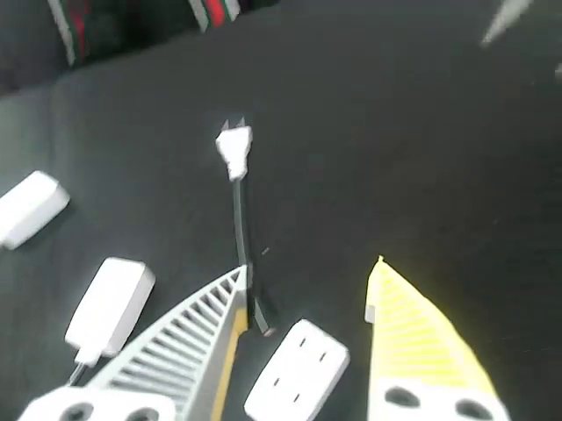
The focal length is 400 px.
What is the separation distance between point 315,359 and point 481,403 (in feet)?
0.47

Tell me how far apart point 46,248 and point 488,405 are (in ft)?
0.96

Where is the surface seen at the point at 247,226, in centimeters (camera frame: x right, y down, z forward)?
(-1.6, 1.5, 27.5)

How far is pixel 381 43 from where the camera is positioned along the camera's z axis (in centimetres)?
37.4

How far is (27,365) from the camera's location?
0.24 metres

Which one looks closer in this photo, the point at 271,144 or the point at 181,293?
the point at 181,293

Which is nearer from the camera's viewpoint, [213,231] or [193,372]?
[193,372]

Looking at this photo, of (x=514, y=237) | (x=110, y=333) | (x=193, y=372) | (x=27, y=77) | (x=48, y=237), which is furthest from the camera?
(x=27, y=77)

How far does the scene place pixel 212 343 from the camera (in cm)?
9.1

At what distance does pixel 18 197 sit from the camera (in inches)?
11.80

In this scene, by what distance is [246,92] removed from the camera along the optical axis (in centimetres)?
36.0

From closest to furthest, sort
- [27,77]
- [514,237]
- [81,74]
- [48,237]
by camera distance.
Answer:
[514,237], [48,237], [81,74], [27,77]

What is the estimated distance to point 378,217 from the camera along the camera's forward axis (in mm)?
266

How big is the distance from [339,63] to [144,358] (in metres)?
0.34

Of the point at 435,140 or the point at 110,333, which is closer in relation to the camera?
the point at 110,333

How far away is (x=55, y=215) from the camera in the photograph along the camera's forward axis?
0.30 meters

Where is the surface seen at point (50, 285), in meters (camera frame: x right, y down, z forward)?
(-0.147, 0.053, 0.267)

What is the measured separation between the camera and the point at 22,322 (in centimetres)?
25.4

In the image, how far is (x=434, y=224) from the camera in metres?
0.26

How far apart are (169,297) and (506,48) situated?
0.34 m

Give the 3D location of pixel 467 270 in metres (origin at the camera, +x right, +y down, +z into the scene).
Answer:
(0.116, 0.039, 0.237)

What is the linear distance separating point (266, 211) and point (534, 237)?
16.8 centimetres

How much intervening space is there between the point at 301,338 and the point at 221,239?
0.09 metres
